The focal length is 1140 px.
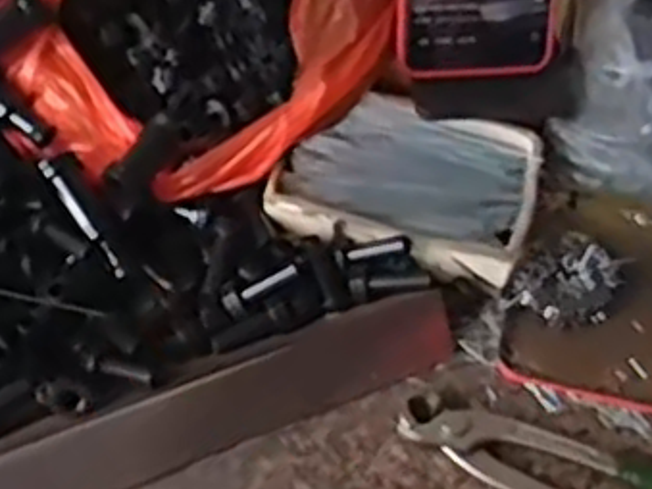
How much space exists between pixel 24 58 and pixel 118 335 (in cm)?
14.9

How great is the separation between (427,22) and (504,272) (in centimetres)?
12.8

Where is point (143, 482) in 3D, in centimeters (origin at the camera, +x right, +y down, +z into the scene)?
(-8.2, 10.7, 50.3)

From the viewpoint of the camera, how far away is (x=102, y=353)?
1.712ft

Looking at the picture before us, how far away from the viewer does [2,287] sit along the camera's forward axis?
1.723 ft

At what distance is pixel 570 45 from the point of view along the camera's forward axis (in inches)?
24.31

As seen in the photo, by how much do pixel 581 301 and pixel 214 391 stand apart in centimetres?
18.5

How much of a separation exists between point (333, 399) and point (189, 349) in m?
0.072

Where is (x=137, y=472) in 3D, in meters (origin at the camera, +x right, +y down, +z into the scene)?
(-0.085, 0.102, 0.502)

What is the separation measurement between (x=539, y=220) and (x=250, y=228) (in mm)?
147

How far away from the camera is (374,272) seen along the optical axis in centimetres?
54.8

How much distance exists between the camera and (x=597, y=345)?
558mm

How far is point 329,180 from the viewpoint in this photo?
580 millimetres

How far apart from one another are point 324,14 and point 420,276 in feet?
0.440

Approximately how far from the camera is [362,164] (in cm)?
58.8

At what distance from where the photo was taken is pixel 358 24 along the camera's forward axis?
0.559 meters

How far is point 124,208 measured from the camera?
1.786 feet

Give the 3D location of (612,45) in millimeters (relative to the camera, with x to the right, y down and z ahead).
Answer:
(150, -104, 609)
